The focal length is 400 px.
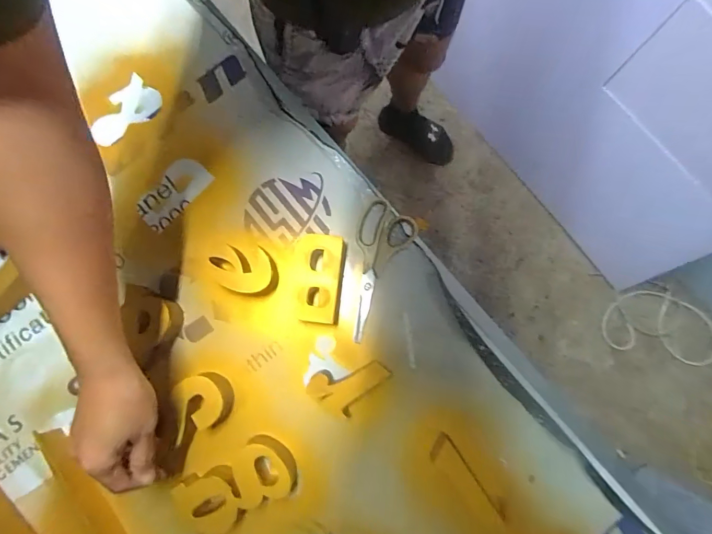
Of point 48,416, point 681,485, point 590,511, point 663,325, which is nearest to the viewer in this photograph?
point 590,511

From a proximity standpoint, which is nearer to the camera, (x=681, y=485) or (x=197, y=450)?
(x=197, y=450)

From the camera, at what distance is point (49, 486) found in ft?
1.72

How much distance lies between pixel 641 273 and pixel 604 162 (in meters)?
0.34

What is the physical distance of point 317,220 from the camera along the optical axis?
552 millimetres

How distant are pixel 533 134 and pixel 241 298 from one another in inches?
40.50

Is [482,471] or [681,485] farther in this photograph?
[681,485]

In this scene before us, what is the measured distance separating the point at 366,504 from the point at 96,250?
0.41 metres

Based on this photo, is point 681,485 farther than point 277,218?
Yes

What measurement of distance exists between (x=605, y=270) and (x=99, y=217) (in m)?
1.32

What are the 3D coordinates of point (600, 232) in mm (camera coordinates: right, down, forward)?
(750, -107, 1188)

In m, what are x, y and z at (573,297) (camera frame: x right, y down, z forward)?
(0.695, 0.095, 1.245)

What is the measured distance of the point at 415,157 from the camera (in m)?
1.33

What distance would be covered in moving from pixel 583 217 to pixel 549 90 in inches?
15.93

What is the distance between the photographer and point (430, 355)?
518mm

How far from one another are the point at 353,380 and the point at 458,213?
3.191 feet

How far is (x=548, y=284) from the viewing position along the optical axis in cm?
127.2

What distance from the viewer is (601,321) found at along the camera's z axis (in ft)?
4.11

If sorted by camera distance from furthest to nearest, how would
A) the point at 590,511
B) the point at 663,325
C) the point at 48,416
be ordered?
1. the point at 663,325
2. the point at 48,416
3. the point at 590,511

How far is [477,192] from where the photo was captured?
4.336 feet

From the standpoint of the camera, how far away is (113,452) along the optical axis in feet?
1.27

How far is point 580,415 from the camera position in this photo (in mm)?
1176

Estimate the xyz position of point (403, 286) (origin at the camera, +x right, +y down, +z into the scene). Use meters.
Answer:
(0.065, 0.025, 0.531)
